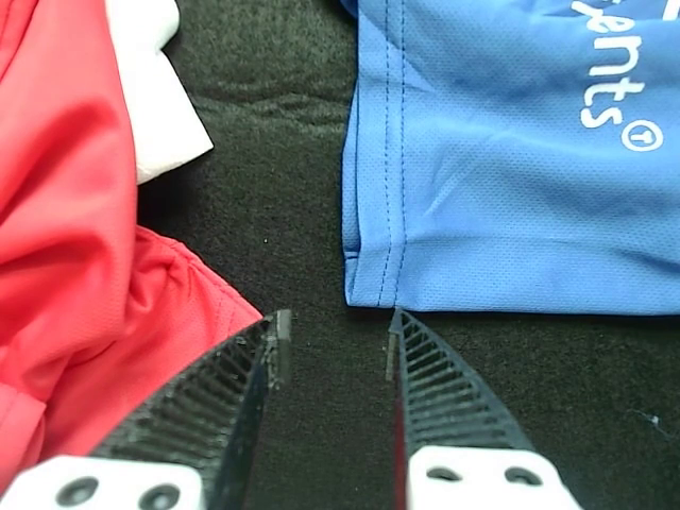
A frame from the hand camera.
distance camera to the blue shirt at (499, 159): 178 mm.
viewer distance to the red shirt at (74, 235): 141 mm.
viewer distance to the white cloth at (160, 106): 166 mm.
the spot at pixel (566, 43) depth: 170 mm.
nearer item, the spot at pixel (424, 360) vs the spot at pixel (192, 215): The spot at pixel (424, 360).
the spot at pixel (88, 344) distance from lens: 149 mm.
